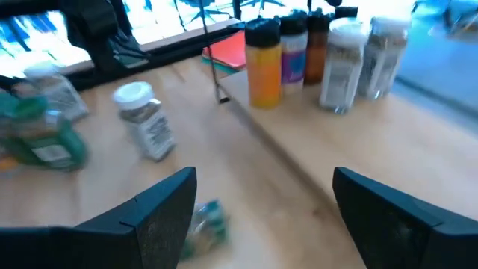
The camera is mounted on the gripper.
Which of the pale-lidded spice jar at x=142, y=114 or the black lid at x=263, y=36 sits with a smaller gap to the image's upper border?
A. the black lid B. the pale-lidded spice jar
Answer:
A.
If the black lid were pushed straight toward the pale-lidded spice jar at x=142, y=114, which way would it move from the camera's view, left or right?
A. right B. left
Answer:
B.
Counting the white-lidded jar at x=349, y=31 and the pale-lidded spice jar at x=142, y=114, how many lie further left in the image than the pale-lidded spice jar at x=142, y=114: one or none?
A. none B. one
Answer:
A.
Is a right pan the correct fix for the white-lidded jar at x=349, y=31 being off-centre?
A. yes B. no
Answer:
A.
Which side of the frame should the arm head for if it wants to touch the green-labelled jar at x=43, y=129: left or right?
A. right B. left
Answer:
B.
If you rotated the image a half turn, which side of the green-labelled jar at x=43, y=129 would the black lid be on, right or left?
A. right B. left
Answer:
B.
